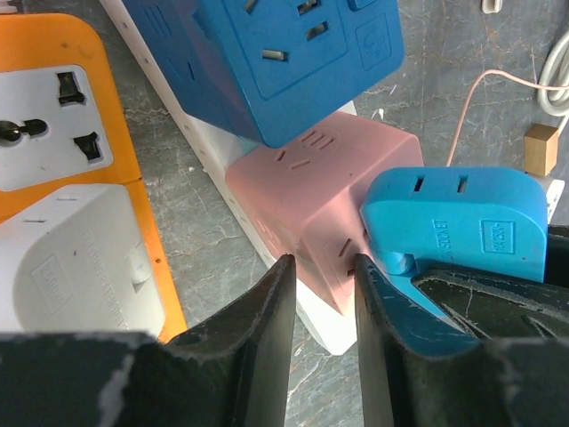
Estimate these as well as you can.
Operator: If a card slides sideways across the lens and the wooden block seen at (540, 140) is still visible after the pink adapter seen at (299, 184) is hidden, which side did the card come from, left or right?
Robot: left
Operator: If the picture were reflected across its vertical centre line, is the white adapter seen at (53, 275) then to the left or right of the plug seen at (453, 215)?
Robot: right
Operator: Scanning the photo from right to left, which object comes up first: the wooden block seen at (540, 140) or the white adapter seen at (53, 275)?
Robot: the wooden block
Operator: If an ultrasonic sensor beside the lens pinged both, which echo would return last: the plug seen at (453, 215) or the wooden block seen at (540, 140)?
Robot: the wooden block
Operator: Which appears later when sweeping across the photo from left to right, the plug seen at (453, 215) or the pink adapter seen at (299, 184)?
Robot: the plug
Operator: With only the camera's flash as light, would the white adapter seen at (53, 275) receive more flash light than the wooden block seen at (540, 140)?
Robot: yes
